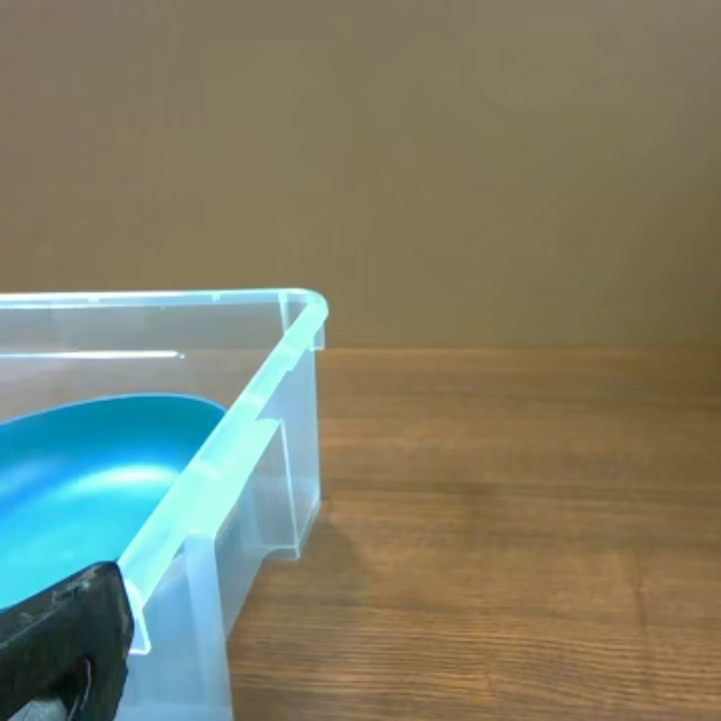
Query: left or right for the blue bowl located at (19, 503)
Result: Left.
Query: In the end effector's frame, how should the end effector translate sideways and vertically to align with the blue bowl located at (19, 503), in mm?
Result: 258 mm left, then 163 mm down.
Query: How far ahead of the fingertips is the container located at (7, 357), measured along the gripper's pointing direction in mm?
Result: 308 mm.
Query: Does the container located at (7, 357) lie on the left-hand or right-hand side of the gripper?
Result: Left.
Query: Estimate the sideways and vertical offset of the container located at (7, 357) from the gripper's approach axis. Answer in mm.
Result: 295 mm left, then 103 mm down.
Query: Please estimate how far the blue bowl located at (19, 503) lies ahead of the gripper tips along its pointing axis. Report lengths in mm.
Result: 234 mm.
